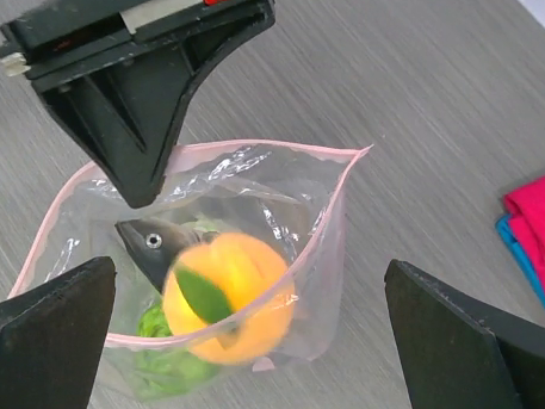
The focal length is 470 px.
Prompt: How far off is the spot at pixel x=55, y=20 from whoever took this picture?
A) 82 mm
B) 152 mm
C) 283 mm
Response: B

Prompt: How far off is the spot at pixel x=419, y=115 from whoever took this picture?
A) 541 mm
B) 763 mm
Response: A

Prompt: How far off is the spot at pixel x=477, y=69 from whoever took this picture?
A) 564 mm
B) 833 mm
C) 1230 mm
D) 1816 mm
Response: A

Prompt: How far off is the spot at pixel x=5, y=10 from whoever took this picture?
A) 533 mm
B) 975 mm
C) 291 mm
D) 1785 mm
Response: A

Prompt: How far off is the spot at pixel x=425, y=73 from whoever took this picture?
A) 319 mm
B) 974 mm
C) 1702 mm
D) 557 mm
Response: D

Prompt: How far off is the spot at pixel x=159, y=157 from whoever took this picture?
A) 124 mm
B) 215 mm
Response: B

